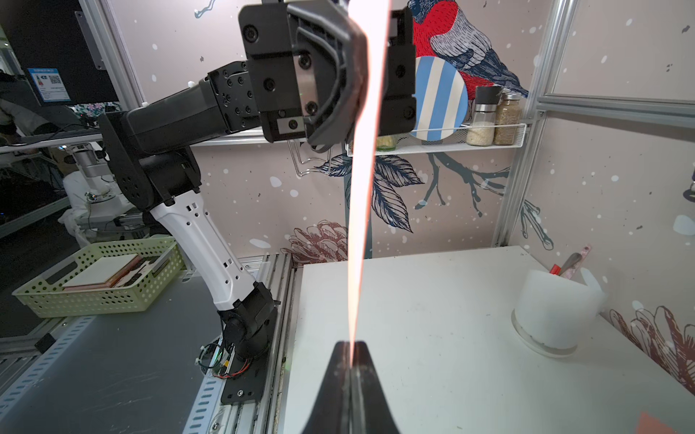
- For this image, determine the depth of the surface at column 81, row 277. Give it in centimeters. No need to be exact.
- around 68 cm
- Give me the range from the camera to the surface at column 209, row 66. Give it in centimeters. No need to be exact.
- around 57 cm
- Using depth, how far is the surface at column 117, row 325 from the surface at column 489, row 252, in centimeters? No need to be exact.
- around 103 cm
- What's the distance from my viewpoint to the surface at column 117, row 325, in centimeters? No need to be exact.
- around 58 cm
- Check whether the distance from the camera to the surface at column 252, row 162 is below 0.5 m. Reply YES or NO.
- NO
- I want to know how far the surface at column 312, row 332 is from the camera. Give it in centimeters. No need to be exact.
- around 55 cm
